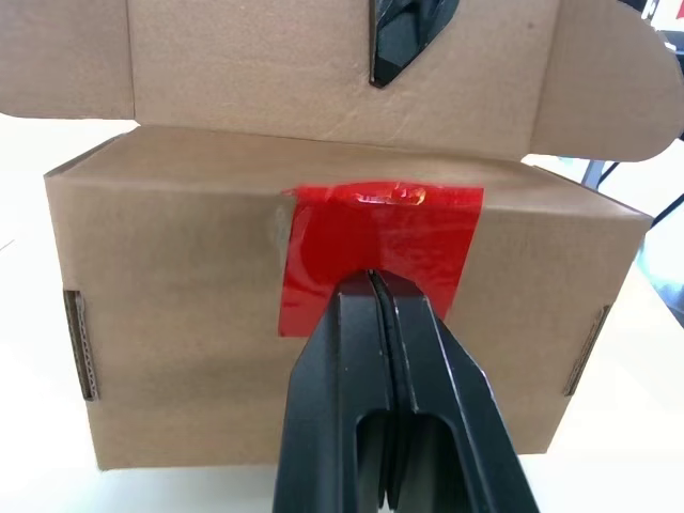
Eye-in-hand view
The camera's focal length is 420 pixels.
**For the surface at (320, 35) and the red tape seen at (374, 231), which is farther from the camera?**
the surface at (320, 35)

**The surface at (530, 373) — depth?**
125 mm

**Q: distance between the red tape seen at (374, 231) and the surface at (442, 356)?**
41 mm

**Distance of the surface at (302, 371) from the lens?**
64 mm

**Less than 110 mm from the camera: is that where the surface at (234, 15) is?**
no

**Q: distance between the surface at (530, 373) and the surface at (573, 270)?**
34 mm

**What's the front-to-back distance from the surface at (442, 356) to the surface at (268, 227), relative to the camera?**
31 mm

**depth of the surface at (573, 270)**
111 mm

